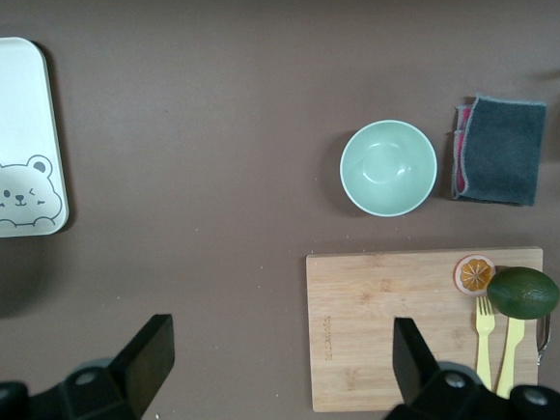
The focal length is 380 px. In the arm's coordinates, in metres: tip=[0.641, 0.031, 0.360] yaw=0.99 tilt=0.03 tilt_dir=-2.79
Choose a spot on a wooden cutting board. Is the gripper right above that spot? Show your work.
Wooden cutting board: at (357, 292)
Spot straight below the gripper: (307, 207)
Gap right in the image ≈ 0.069 m
Gap up in the image ≈ -0.120 m
Image right, in the arm's axes = (cos(yaw), sin(yaw)) = (cos(0.99), sin(0.99)) = (0.549, 0.836)
Image up, in the arm's axes = (-sin(yaw), cos(yaw)) = (-0.836, 0.549)
Move = gap right * image right + gap up * image up = 0.069 * (0.549, 0.836) + (-0.120) * (-0.836, 0.549) = (0.138, -0.008) m
Target = tip + move = (0.641, 0.031) + (0.138, -0.008) = (0.779, 0.023) m
Length of the move = sqrt(0.138^2 + (-0.008)^2) = 0.138 m
Lined up (within 0.02 m)? 0.138 >= 0.02, so no
